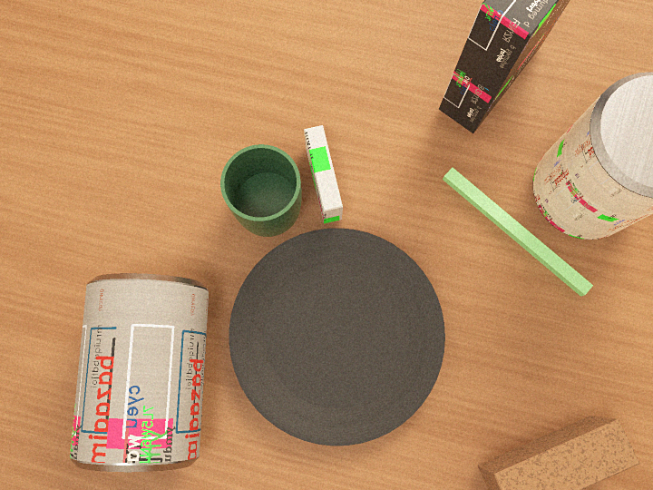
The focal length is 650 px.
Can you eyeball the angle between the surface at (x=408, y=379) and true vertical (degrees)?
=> 69
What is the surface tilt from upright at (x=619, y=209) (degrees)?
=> 0
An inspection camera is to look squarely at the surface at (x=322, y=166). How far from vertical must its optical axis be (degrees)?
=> 0
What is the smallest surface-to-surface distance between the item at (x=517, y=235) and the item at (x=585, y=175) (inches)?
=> 0.6
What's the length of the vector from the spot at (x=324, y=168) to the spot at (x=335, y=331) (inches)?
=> 4.3
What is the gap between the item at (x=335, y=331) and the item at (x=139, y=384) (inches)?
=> 0.7
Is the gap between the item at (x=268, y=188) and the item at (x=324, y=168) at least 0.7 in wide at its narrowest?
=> no
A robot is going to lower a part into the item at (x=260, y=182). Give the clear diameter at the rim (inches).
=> 1.8
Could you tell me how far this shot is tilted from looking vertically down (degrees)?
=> 12
